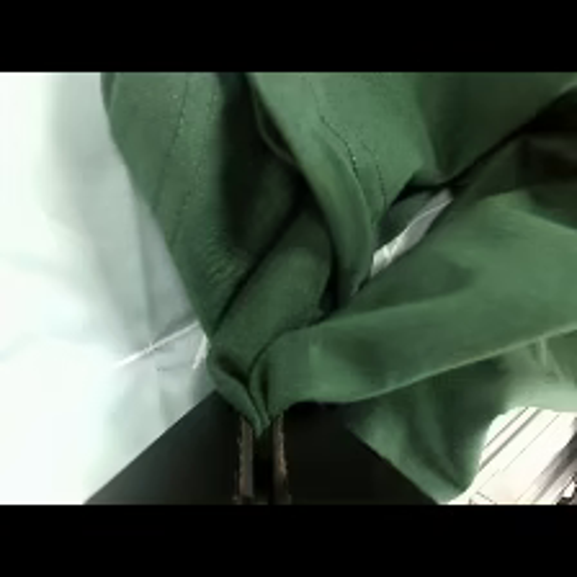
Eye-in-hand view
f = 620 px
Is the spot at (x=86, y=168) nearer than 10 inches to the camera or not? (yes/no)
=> yes
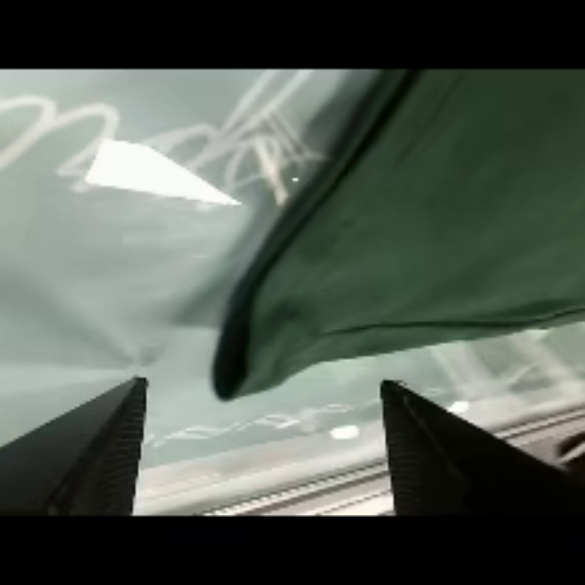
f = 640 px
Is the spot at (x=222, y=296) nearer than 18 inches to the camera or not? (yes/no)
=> yes
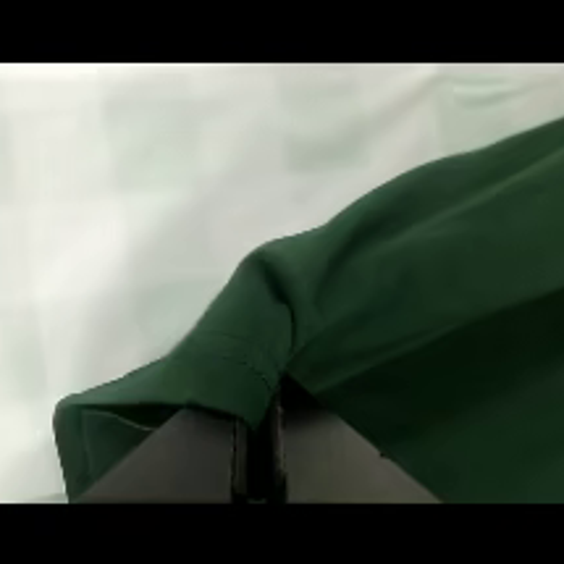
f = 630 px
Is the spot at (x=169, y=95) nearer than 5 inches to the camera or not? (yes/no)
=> no
